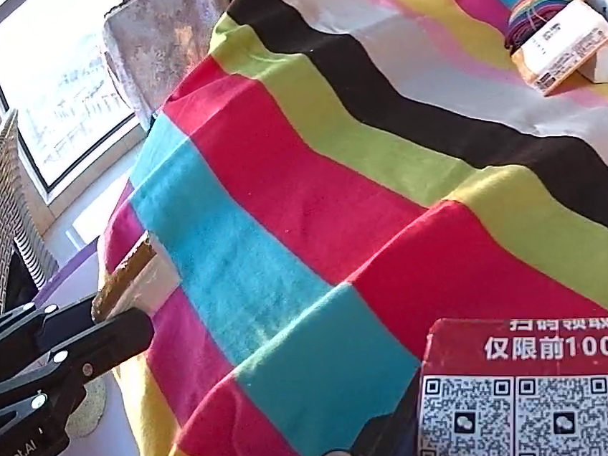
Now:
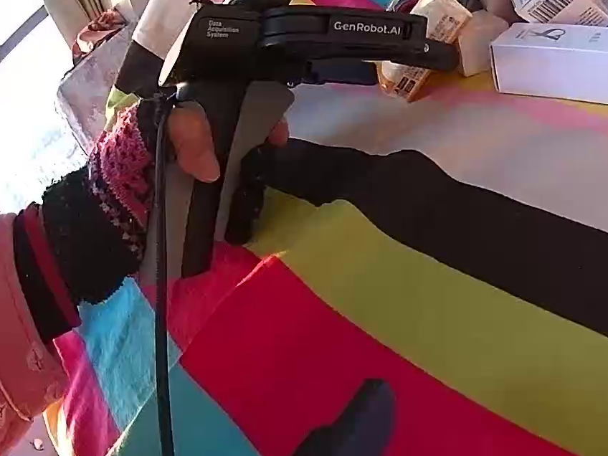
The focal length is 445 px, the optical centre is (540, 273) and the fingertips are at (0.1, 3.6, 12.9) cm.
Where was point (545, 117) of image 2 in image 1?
out of view
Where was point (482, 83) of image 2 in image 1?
out of view
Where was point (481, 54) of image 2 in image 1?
out of view
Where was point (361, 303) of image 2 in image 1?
[539, 251]
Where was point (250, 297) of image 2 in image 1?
[429, 232]
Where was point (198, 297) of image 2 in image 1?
[336, 230]
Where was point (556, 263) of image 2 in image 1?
out of view
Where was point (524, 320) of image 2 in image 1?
out of view
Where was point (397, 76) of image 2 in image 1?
[543, 71]
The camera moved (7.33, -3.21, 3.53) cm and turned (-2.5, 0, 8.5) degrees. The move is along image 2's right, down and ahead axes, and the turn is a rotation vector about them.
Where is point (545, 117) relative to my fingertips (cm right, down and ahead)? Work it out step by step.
Match in image 1: out of view, so can't triangulate
Estimated depth ≈ 24.7 cm
Right of the camera ≈ 0.3 cm
Down from the camera ≈ -9.0 cm
Offset = (right, down, depth) - fingertips = (0.3, -9.0, 24.7) - (0.1, 3.6, 12.9) = (0.2, -12.6, 11.8) cm
Between the fingers? no
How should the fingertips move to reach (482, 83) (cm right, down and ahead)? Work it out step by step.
Match in image 1: out of view, so can't triangulate
Estimated depth ≈ 28.5 cm
Right of the camera ≈ -4.0 cm
Down from the camera ≈ -13.1 cm
Offset = (right, down, depth) - fingertips = (-4.0, -13.1, 28.5) - (0.1, 3.6, 12.9) = (-4.1, -16.7, 15.6) cm
Between the fingers? no
